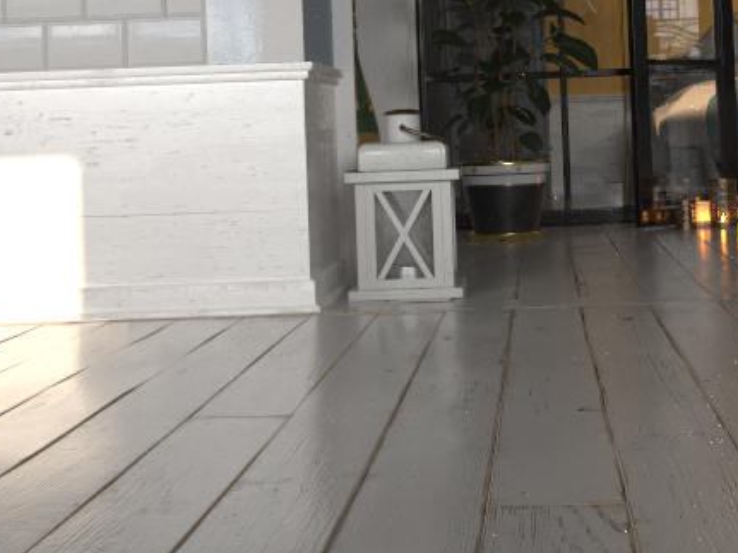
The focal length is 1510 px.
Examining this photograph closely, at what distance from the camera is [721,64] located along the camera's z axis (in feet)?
20.2

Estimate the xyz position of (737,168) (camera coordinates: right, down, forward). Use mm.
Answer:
(1536, -443, 6228)

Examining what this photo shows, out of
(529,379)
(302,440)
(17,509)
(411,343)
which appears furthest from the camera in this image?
(411,343)

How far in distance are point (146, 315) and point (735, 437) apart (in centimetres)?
196

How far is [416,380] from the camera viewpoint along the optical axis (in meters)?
2.61

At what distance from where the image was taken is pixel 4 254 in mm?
3738

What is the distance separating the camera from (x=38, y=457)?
2144 millimetres

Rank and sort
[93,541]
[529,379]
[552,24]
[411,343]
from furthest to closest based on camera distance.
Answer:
[552,24] → [411,343] → [529,379] → [93,541]

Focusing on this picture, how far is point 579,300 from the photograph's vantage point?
3.63 meters

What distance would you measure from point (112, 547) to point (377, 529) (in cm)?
28

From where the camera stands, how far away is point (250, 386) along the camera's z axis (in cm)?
264

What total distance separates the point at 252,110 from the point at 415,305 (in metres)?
0.61

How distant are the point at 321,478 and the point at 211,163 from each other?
1842mm

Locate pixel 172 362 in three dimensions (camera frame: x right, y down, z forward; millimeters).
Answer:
(-372, 158, 2977)

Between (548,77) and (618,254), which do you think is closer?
(618,254)

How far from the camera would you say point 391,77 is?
20.4 ft

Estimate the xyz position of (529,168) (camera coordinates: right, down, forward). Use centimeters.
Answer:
(59, -40, 557)

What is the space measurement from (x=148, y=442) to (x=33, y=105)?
5.58ft

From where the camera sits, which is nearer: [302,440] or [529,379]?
[302,440]

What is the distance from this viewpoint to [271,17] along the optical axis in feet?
11.8

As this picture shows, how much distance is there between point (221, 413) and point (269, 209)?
1305mm

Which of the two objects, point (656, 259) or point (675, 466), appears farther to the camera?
point (656, 259)

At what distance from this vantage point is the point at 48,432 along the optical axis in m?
2.32
